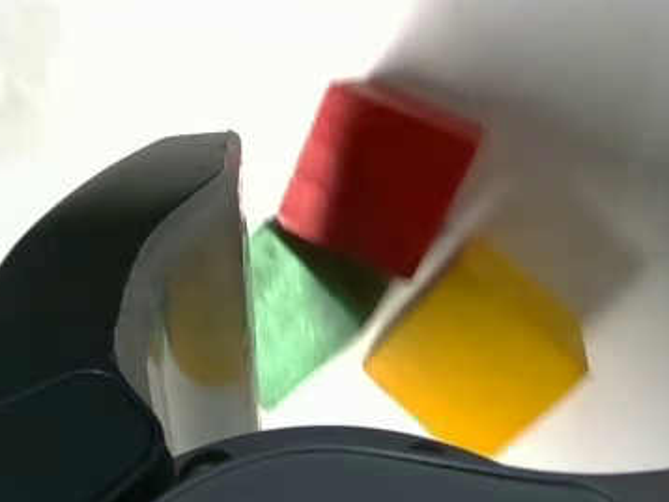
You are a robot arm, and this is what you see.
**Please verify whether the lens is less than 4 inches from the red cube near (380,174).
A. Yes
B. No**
B

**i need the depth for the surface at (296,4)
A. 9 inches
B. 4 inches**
A

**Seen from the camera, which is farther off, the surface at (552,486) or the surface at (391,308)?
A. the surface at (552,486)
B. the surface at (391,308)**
B

